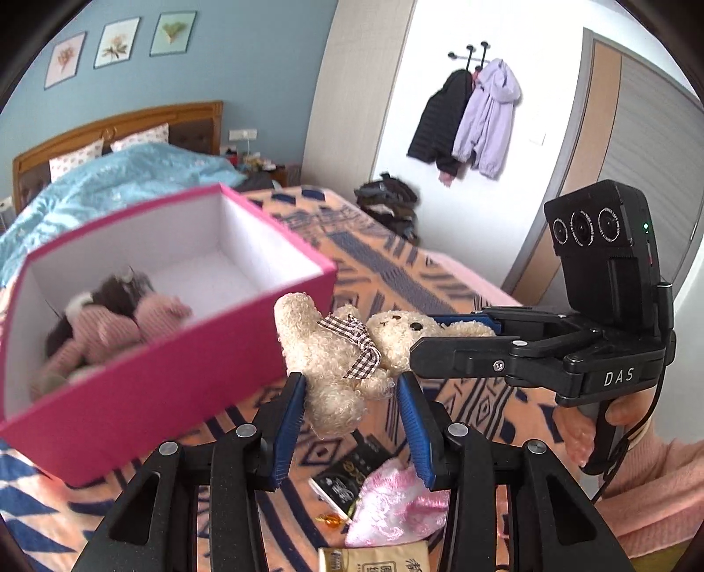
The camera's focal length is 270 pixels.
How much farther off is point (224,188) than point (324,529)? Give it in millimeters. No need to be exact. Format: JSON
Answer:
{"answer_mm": 148}
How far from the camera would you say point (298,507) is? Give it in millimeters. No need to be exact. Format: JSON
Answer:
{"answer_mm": 158}
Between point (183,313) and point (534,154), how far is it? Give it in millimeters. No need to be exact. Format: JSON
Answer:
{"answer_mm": 1520}
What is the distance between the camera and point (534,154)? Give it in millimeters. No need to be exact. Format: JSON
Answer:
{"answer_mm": 968}
